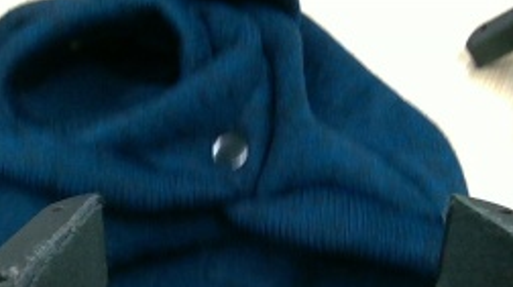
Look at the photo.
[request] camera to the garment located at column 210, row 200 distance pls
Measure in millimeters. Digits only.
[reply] 137
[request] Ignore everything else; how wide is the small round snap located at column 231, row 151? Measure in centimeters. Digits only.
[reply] 1.1
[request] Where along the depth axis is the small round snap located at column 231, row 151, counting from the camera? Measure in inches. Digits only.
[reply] 5.6
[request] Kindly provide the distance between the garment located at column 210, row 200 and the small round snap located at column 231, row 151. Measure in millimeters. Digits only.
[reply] 18
